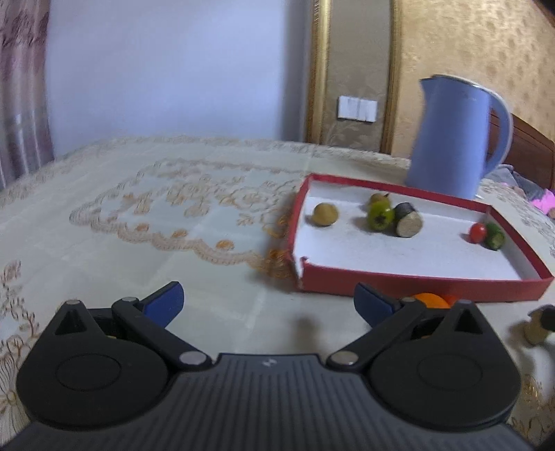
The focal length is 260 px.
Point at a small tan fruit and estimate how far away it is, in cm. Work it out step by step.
Location: (324, 215)
Opposite edges: (312, 214), (338, 214)
Size in pixels = 338 - 312 = 26 px
True size ≈ 2.9 cm
Depth = focal length * true size / size in pixels = 260 * 2.9 / 26 = 29.0 cm
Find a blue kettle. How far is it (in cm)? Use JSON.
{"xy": [450, 163], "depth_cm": 35.5}
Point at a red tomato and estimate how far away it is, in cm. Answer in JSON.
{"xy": [477, 235], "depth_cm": 25.9}
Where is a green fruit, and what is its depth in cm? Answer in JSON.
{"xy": [380, 217], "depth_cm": 27.1}
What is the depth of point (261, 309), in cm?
18.2
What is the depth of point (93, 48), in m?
0.752
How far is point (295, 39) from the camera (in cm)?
86.2
